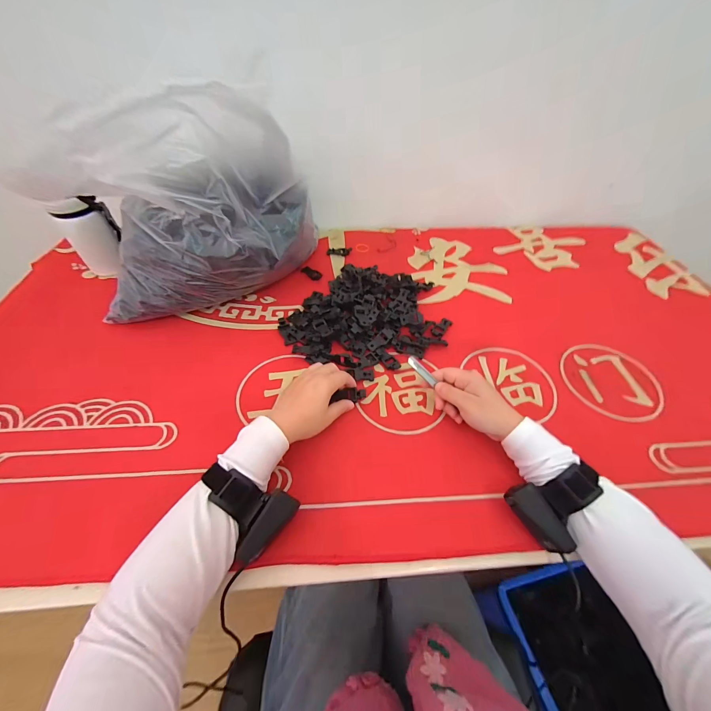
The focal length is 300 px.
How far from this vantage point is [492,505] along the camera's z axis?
33.8cm

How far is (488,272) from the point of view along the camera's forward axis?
0.648 metres

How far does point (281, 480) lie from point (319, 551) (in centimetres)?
9.0

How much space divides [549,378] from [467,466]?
219mm

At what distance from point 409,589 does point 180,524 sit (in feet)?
1.297

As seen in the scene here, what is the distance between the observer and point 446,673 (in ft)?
1.211

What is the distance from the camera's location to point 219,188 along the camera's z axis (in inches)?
15.80

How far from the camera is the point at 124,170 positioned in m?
0.345

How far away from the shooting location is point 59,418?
0.409 meters

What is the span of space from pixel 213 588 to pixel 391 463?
0.223 meters

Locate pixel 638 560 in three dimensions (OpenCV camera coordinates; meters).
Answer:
(0.259, 0.188, 0.277)

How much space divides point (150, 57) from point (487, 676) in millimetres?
1738

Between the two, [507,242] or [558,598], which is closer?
[507,242]

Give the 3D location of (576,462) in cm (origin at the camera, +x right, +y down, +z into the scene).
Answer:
(23.8, 11.5, 32.5)

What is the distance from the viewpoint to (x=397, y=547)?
358 mm

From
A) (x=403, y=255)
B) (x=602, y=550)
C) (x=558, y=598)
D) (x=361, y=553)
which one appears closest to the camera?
(x=602, y=550)

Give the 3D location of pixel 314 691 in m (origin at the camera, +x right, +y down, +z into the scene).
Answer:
(-0.052, 0.424, 0.382)

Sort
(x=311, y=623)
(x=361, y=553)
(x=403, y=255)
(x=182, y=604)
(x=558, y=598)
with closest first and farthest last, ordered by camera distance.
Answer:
(x=182, y=604) → (x=361, y=553) → (x=311, y=623) → (x=403, y=255) → (x=558, y=598)

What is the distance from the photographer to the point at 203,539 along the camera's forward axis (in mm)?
274

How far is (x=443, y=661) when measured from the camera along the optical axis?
0.378m

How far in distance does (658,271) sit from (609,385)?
423mm

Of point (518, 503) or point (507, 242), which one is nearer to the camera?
point (518, 503)
